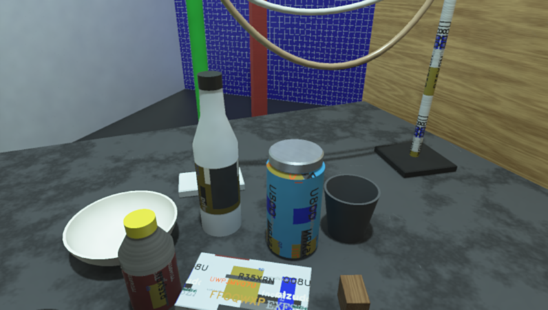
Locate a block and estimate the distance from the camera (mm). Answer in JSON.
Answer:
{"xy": [353, 293], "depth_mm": 352}

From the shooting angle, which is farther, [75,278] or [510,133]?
[510,133]

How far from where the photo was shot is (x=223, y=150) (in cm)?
41.7

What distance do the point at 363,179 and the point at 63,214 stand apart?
472 mm

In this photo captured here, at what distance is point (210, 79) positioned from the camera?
0.386 metres

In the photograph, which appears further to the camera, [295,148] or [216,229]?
[216,229]

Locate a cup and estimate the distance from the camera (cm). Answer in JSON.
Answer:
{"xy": [346, 214], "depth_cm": 43.6}

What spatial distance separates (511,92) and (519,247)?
317 mm

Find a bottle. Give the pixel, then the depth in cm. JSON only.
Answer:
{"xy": [148, 263], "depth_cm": 31.7}

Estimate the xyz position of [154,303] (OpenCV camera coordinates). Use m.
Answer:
(-0.125, 0.155, 0.341)

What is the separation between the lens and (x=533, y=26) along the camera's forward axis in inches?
22.54

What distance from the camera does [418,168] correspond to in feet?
2.072

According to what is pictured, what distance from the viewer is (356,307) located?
0.345 meters

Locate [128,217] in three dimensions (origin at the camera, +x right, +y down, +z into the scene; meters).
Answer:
(-0.143, 0.062, 0.321)

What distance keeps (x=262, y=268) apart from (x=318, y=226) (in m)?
0.128

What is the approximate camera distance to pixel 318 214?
0.423 meters

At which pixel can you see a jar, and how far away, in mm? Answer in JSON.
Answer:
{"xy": [294, 197], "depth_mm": 388}

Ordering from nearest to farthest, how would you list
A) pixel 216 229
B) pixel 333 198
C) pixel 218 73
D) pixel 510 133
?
1. pixel 218 73
2. pixel 333 198
3. pixel 216 229
4. pixel 510 133

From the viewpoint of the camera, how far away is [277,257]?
17.45 inches

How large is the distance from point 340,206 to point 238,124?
1.584ft

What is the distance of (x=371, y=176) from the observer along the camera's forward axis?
2.071ft
